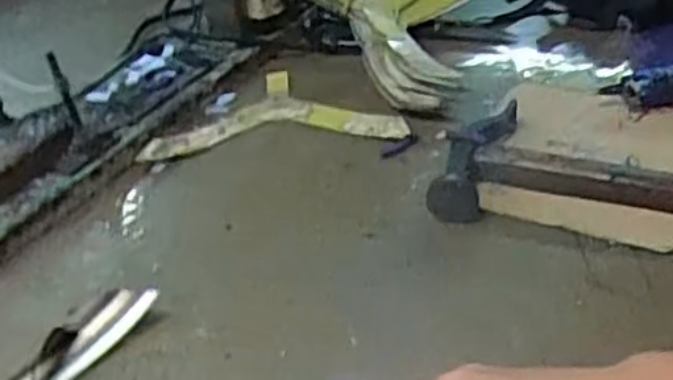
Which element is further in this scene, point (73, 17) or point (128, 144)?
point (73, 17)

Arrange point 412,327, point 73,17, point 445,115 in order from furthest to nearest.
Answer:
point 73,17 > point 445,115 > point 412,327

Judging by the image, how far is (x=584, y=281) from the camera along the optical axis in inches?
18.08

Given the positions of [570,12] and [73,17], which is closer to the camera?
[570,12]

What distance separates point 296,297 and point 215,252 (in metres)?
0.07

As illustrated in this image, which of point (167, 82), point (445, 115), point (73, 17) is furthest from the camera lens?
point (73, 17)

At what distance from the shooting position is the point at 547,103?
620mm

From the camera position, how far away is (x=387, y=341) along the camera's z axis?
1.509 ft

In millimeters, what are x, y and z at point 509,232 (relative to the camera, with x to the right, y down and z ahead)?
(108, 27, 505)

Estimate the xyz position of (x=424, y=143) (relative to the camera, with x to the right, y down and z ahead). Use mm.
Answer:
(65, -34, 596)

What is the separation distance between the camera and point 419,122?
0.62m

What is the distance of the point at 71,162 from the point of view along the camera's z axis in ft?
1.97

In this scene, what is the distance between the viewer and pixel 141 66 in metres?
0.71

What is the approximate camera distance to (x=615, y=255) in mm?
476

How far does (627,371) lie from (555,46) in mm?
455

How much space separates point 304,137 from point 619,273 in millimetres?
272

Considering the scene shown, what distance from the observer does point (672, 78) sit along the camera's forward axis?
0.59 m

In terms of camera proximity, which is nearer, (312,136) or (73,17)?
(312,136)

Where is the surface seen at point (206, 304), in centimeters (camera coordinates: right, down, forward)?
(-7.5, 6.6, 48.6)

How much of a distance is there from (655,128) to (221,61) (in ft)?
1.20

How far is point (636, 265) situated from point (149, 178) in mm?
343

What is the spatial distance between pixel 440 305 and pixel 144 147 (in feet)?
0.92

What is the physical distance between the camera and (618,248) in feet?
1.58
